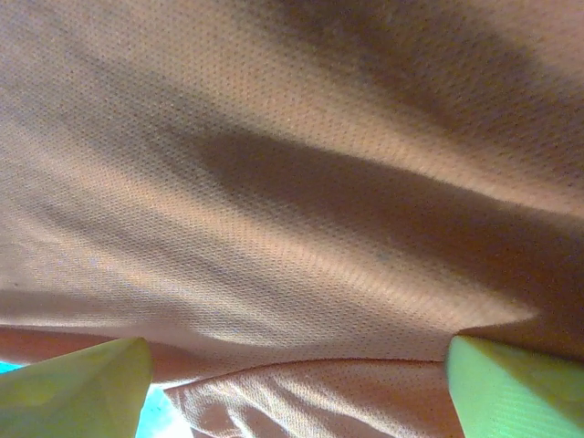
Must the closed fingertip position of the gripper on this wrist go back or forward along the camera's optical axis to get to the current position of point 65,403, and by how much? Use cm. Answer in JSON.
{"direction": "back", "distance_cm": 3.1}

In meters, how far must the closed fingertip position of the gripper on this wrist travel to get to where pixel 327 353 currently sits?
0.024

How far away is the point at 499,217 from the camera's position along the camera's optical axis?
0.230ft

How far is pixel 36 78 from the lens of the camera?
0.339 ft

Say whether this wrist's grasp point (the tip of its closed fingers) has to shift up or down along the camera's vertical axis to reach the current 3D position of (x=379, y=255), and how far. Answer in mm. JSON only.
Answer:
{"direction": "up", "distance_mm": 27}

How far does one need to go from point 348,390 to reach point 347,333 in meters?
0.021

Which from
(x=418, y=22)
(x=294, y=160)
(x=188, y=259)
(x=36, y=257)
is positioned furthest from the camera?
(x=36, y=257)

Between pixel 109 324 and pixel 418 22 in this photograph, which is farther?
pixel 109 324

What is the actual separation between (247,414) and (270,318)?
5.8 centimetres

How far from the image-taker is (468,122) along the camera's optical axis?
0.064 m

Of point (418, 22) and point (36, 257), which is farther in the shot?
point (36, 257)

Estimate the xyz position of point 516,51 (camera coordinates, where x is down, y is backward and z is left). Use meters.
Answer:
(-0.027, -0.056, -0.035)

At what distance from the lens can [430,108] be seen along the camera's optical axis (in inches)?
2.56

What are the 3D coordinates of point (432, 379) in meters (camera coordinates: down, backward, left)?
(0.044, -0.100, -0.039)

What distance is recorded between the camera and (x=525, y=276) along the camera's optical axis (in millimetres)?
74

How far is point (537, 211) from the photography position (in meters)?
0.067

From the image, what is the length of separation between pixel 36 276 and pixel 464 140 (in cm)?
19.5

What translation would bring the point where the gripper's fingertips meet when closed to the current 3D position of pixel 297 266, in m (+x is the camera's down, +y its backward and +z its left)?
(-0.022, -0.006, 0.000)

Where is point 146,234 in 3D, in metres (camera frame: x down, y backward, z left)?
(0.004, -0.120, 0.049)

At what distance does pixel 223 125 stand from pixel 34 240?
0.124 m

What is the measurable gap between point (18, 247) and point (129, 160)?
0.346ft

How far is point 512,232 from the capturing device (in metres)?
0.071

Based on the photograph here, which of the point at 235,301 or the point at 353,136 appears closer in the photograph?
the point at 353,136

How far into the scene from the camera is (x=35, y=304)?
192 millimetres

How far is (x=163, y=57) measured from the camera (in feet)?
0.271

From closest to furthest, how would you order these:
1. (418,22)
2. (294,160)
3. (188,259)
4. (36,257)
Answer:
1. (418,22)
2. (294,160)
3. (188,259)
4. (36,257)

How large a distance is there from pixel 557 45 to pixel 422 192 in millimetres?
32
